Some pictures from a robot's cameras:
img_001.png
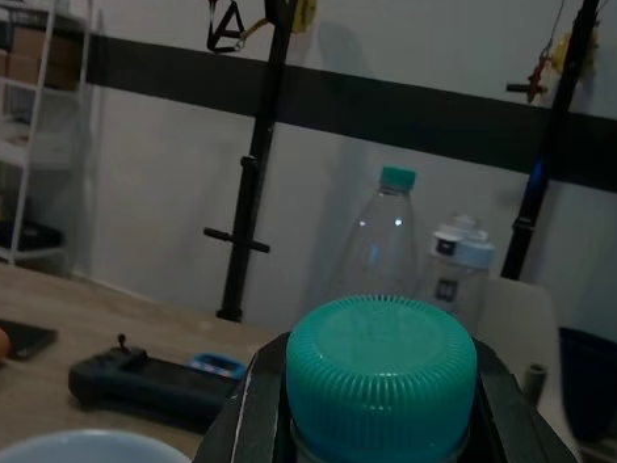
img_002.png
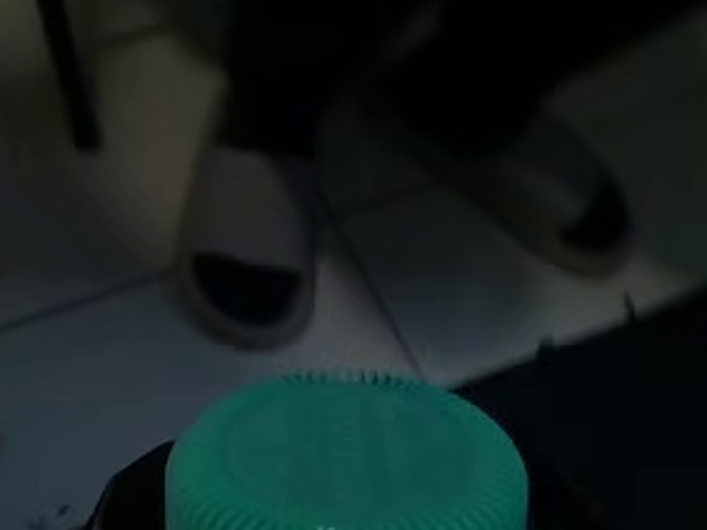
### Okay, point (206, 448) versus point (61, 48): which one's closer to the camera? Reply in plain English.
The closer one is point (206, 448).

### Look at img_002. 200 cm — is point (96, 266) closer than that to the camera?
yes

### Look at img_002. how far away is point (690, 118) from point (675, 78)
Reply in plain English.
Straight line: 4.0 cm.

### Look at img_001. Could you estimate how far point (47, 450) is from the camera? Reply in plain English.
Close to 37.8 cm.

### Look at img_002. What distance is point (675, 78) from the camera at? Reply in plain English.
Looks like 89.7 cm.

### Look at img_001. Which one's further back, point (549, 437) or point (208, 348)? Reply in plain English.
Point (208, 348), it's more distant.

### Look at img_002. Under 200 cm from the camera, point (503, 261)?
yes

